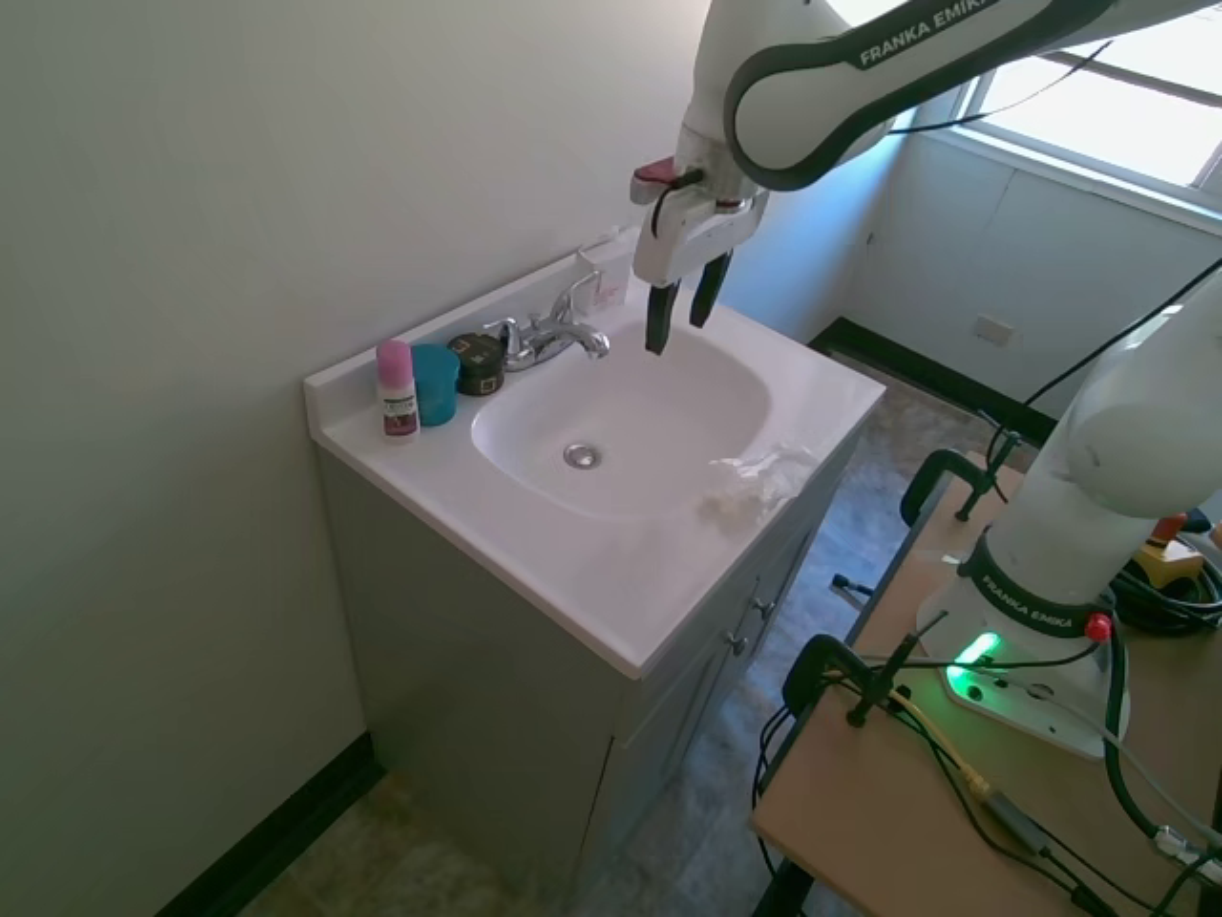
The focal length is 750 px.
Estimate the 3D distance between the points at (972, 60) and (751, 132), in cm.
14.7
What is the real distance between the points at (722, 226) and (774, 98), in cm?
21.0
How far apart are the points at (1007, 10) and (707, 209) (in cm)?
28.1
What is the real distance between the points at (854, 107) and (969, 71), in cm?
7.2
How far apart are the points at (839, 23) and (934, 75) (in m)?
0.143
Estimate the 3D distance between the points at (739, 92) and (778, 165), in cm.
6.1
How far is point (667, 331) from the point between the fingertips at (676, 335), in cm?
5.6
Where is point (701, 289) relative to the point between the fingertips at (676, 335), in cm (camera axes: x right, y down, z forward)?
2.8, -5.1, 0.2
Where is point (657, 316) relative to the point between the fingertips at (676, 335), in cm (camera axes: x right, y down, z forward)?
-2.5, -0.9, -6.5
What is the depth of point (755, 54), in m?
0.608
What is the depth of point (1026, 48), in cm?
46.7
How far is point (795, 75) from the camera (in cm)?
52.1
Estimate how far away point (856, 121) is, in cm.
51.9
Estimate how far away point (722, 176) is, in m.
0.670
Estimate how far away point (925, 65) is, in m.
0.489
